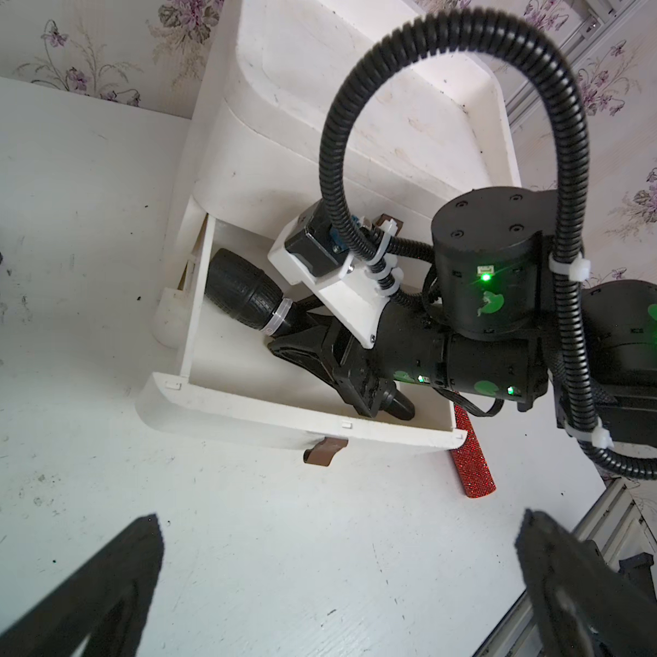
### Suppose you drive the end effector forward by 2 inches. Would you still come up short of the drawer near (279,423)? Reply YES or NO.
YES

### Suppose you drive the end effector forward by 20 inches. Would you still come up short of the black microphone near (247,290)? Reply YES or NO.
NO

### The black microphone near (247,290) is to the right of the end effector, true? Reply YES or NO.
NO

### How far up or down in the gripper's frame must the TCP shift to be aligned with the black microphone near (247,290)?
It's 0.9 inches down.

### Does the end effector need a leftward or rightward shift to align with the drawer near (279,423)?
From what I can see, left.

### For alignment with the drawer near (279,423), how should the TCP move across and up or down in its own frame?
Move 1.6 inches left and 2.6 inches down.

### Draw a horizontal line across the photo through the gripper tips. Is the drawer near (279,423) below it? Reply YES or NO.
NO.

